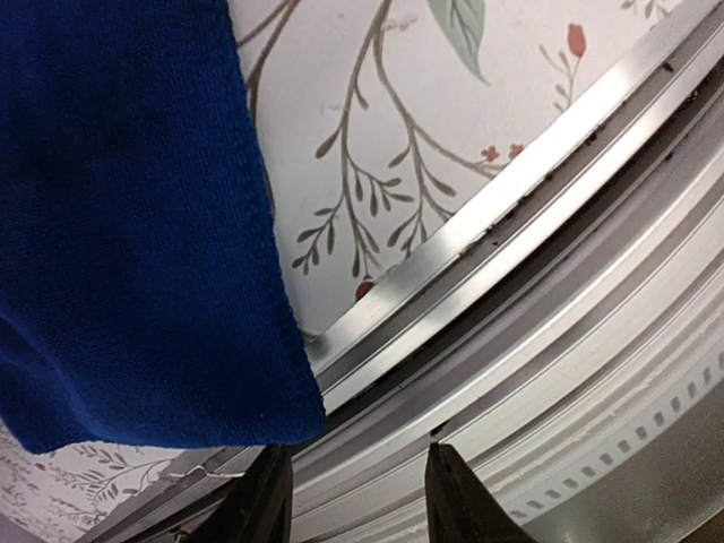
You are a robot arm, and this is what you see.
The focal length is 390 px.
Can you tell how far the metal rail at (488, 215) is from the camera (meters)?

0.100 meters.

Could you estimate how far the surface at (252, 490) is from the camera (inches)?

2.7 inches.

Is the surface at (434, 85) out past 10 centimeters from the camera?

No.

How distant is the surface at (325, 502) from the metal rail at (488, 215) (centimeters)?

13.8 centimeters.

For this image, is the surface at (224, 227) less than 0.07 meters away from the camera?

No.

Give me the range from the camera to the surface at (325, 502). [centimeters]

15.0 centimeters.

